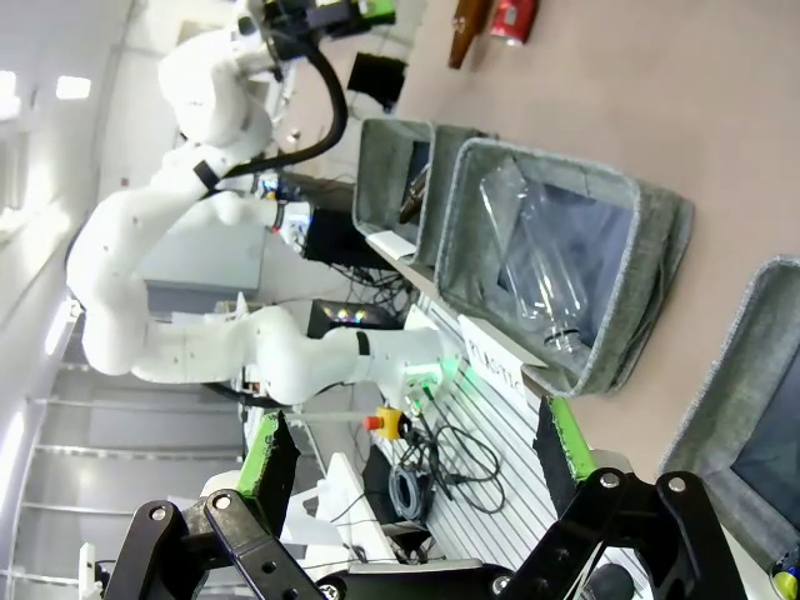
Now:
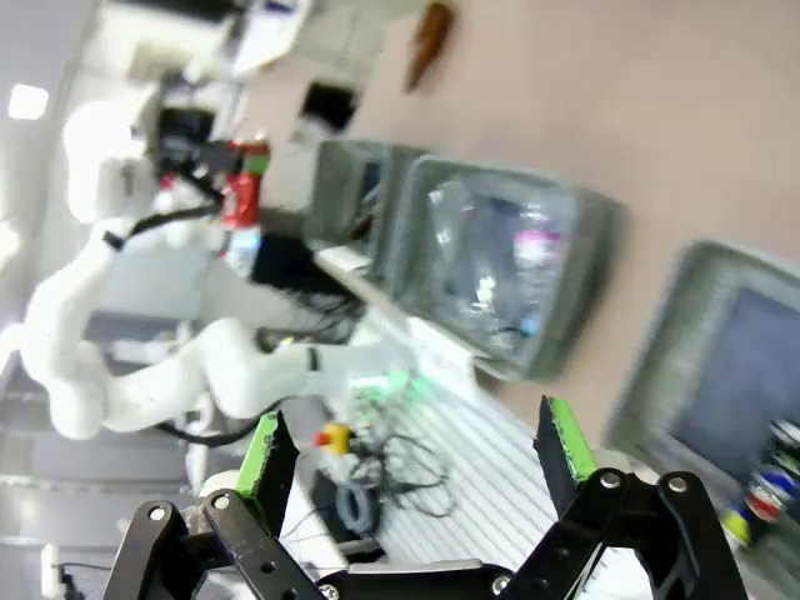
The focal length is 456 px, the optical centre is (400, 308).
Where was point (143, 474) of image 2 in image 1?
[200, 445]
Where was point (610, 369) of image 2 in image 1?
[672, 386]
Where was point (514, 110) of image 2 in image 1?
[570, 87]
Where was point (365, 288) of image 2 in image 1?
[414, 275]
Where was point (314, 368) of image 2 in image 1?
[365, 352]
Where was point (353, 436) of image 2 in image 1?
[406, 422]
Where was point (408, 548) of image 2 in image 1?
[457, 539]
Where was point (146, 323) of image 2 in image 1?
[201, 292]
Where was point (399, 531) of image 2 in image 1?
[449, 522]
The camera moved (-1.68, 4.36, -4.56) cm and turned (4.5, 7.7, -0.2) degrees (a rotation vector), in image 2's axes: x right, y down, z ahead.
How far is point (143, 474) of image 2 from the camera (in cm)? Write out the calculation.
Same point in image 1: (200, 445)
Lens distortion: too large to triangulate
Depth ≈ 308.5 cm
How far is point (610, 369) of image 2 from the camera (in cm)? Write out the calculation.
Same point in image 1: (672, 386)
Lens distortion: too large to triangulate
Depth ≈ 46.5 cm
